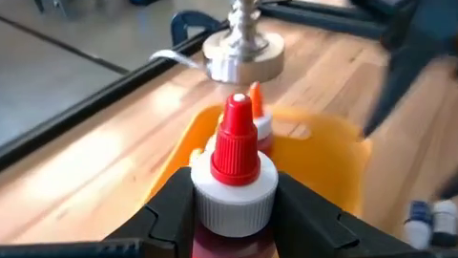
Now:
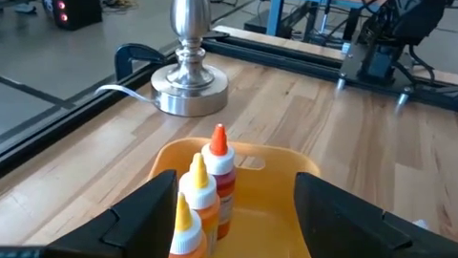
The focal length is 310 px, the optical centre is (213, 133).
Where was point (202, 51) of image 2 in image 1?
[256, 14]
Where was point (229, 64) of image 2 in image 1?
[289, 29]
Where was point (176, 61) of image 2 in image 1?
[228, 26]
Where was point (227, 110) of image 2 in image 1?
[282, 77]
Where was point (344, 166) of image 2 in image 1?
[413, 142]
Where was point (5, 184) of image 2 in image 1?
[62, 143]
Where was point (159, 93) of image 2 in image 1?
[210, 59]
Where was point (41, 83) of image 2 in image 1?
[115, 57]
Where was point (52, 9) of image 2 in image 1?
out of view
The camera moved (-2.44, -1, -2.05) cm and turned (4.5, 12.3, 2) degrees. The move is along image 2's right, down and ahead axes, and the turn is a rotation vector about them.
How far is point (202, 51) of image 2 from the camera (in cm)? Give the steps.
Match in image 1: (256, 14)
Lens distortion: small
With the camera's turn undone = (256, 14) rotated by (-4.5, -12.3, -2) degrees = (185, 42)
Disparity in x = 185 - 202 = -17 px
Pixels from centre = 185 - 213 = -28 px
Depth = (focal length × move right - pixels from centre × move ahead) / disparity = (310 × (-2.44) - (-28) × (-2.05)) / (-17) = (-756.4 - 57.4) / (-17) = -813.8 / (-17) = 47.9 cm
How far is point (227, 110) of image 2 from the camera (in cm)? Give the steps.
Match in image 1: (282, 77)
Lens distortion: small
With the camera's turn undone = (282, 77) rotated by (-4.5, -12.3, -2) degrees = (212, 102)
Disparity in x = 212 - 227 = -15 px
Pixels from centre = 212 - 213 = -1 px
Depth = (focal length × move right - pixels from centre × move ahead) / disparity = (310 × (-2.44) - (-1) × (-2.05)) / (-15) = (-756.4 - 2.05) / (-15) = -758.45 / (-15) = 50.6 cm
